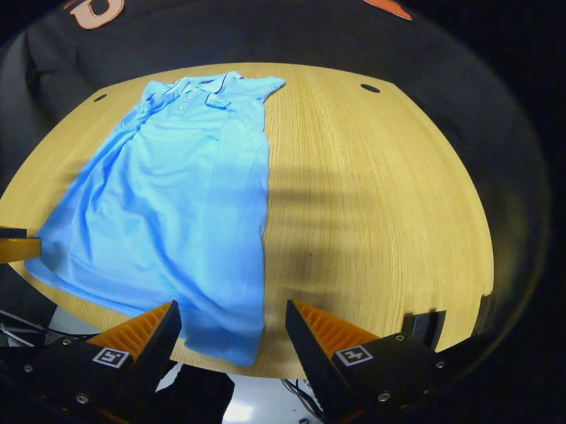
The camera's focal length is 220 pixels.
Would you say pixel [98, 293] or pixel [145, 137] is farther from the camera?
pixel [145, 137]
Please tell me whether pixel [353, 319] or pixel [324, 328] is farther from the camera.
pixel [353, 319]
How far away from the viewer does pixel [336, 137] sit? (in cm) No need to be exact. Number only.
28
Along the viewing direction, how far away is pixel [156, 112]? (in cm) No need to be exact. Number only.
29
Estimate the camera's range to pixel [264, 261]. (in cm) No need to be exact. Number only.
18
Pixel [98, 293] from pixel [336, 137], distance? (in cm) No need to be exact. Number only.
36
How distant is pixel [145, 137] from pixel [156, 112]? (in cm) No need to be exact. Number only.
9
